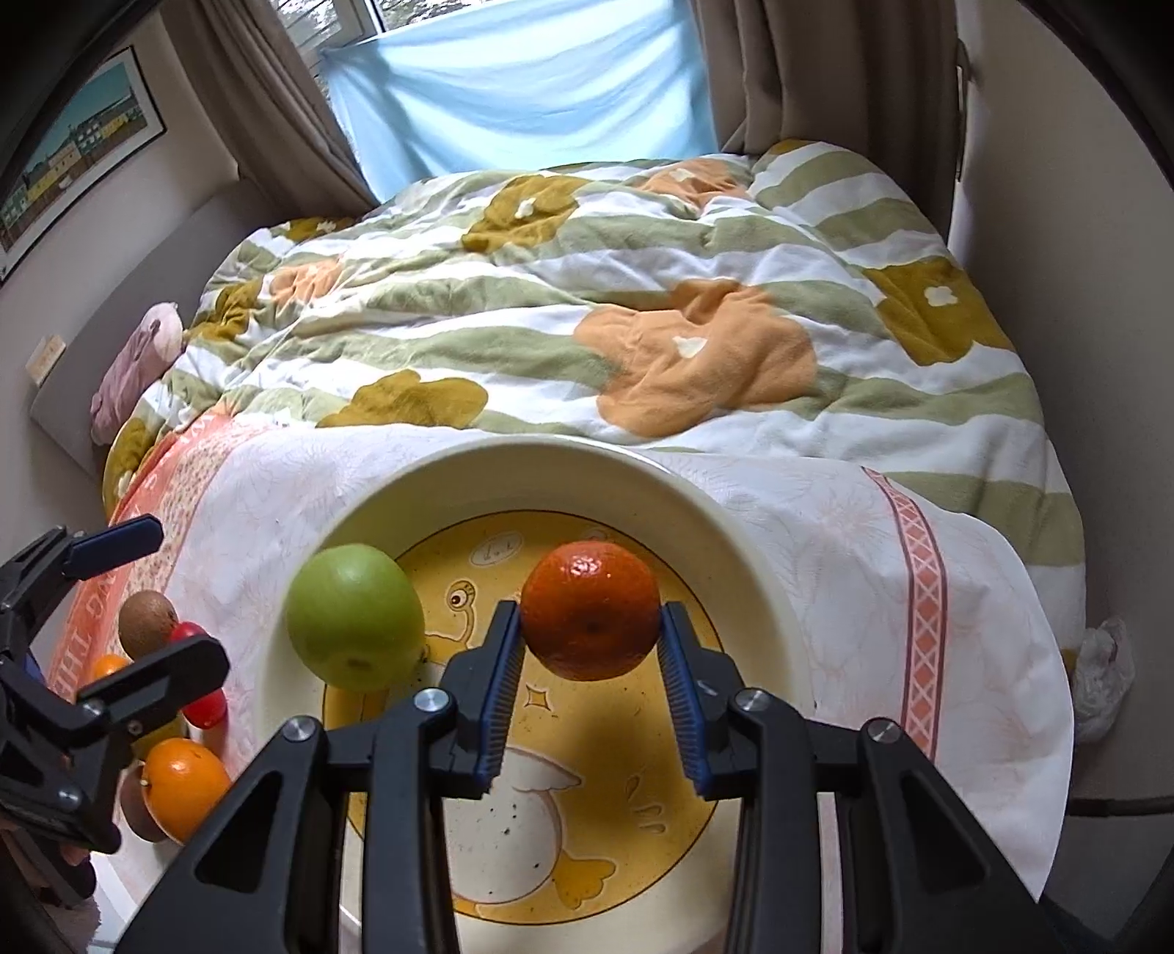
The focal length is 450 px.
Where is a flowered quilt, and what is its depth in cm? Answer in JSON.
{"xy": [772, 306], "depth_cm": 46.3}
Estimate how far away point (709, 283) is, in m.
0.516
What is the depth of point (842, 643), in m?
0.136
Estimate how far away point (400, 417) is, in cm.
52.6
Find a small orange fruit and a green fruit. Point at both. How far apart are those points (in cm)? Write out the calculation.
Small orange fruit: pixel (588, 597), depth ≈ 10.4 cm
Green fruit: pixel (352, 607), depth ≈ 13.0 cm
Gap in the image plane ≈ 7.8 cm
Depth gap = 13.0 - 10.4 = 2.6 cm
Straight-line distance = sqrt(gap in the image plane^2 + depth gap^2) = sqrt(7.8^2 + 2.6^2) = 8.2 cm
